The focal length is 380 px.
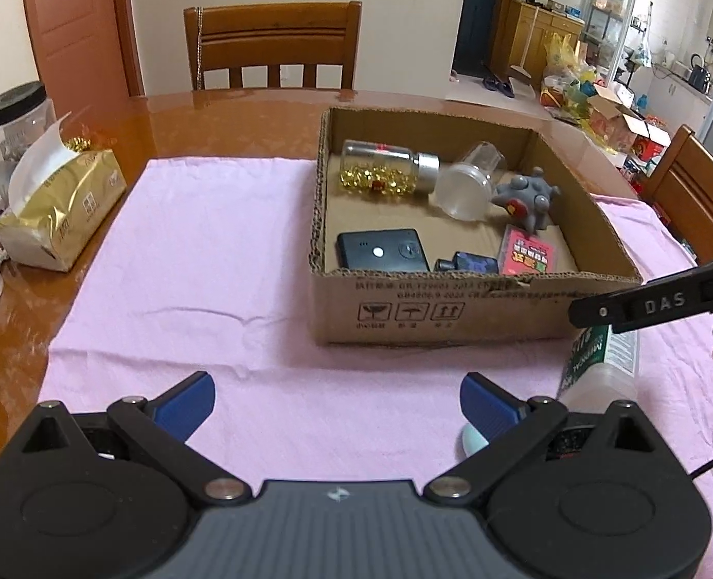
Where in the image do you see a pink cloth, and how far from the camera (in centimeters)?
[198, 269], 30.2 centimeters

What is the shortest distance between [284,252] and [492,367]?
0.634 ft

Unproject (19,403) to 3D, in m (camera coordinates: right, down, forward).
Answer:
(-0.257, 0.090, 0.198)

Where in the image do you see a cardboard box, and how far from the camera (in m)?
(445, 307), 0.240 m

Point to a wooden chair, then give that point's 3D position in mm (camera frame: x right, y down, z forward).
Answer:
(273, 48), at (-174, -523, 696)

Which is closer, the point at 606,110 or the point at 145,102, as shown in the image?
the point at 145,102

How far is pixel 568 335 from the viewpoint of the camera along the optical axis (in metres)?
0.281

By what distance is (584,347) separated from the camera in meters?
0.245

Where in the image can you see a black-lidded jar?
(16, 130)

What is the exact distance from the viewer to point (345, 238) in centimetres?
30.3

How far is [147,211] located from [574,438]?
15.56 inches

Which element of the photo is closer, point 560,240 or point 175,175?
point 560,240

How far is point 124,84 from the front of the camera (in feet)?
5.302

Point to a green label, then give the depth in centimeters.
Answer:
[594, 361], 21.5 centimeters

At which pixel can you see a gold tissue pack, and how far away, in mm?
(59, 212), 264 mm

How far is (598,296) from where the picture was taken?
0.192m

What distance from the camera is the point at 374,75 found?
1.897 m

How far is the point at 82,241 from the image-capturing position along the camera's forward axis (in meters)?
0.297

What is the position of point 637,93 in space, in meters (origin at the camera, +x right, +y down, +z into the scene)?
(3.318, -2.257, 3.121)

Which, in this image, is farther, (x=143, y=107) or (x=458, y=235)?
(x=143, y=107)

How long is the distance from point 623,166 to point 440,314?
1877mm

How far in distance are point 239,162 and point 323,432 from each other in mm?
317

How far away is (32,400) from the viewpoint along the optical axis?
7.98 inches
